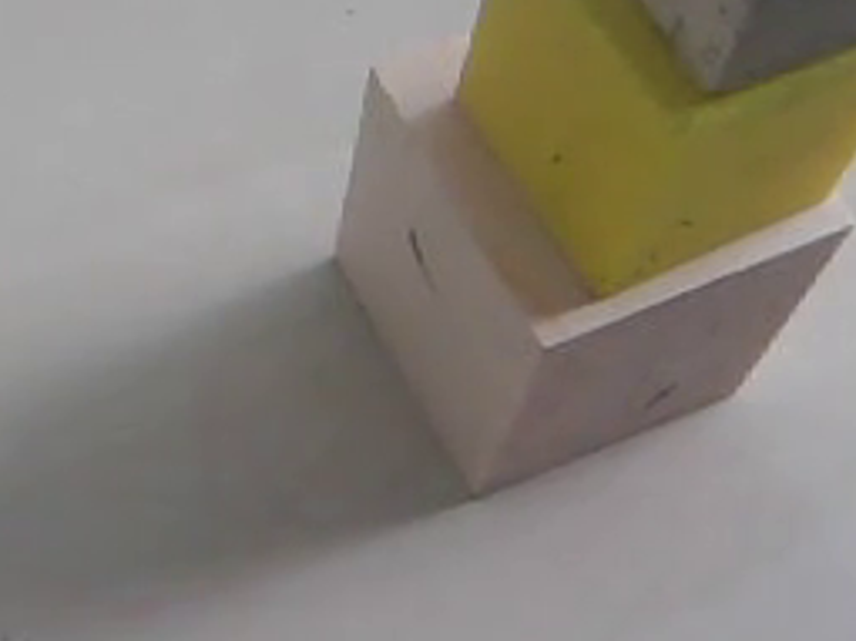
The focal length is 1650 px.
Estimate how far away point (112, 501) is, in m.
0.413
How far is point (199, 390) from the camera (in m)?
0.428
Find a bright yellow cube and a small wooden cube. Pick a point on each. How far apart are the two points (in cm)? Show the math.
Bright yellow cube: at (649, 169), depth: about 31.1 cm
Small wooden cube: at (528, 370), depth: about 35.7 cm
Offset in the image plane: about 3.8 cm
Depth offset = 35.7 - 31.1 = 4.6 cm
Distance = sqrt(offset in the image plane^2 + depth offset^2) = sqrt(3.8^2 + 4.6^2) = 6.0 cm
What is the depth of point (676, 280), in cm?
35.4
